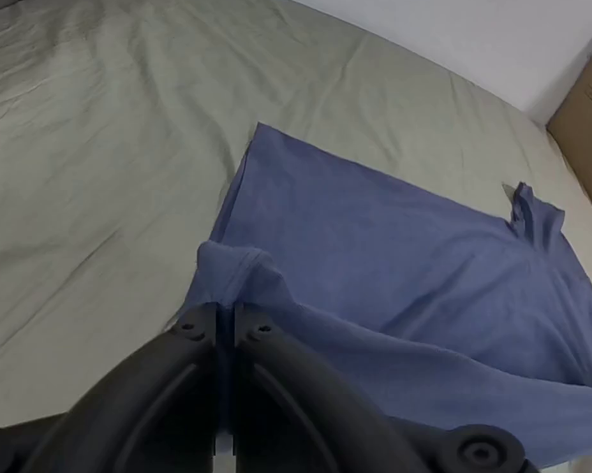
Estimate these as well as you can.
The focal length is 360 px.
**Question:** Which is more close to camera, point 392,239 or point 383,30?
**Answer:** point 392,239

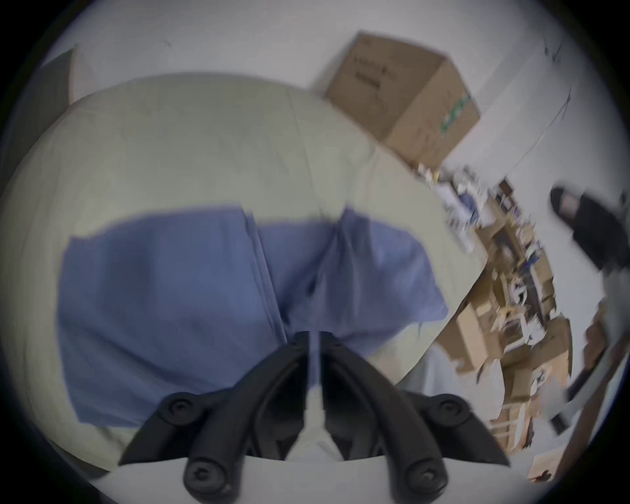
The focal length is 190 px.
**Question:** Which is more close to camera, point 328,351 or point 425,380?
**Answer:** point 328,351

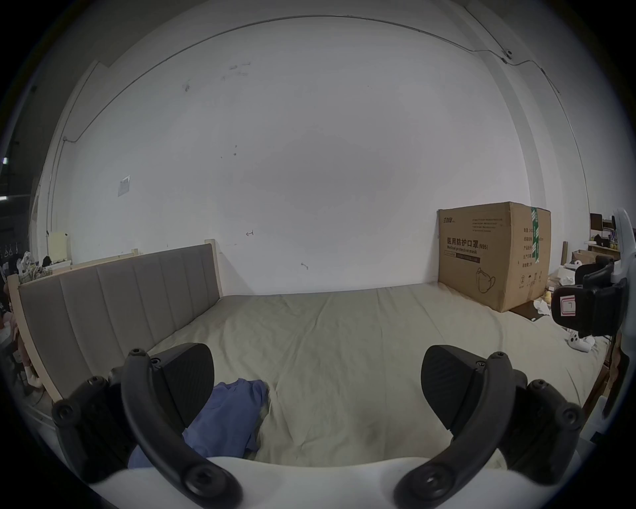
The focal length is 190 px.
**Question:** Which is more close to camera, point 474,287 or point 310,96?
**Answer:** point 474,287

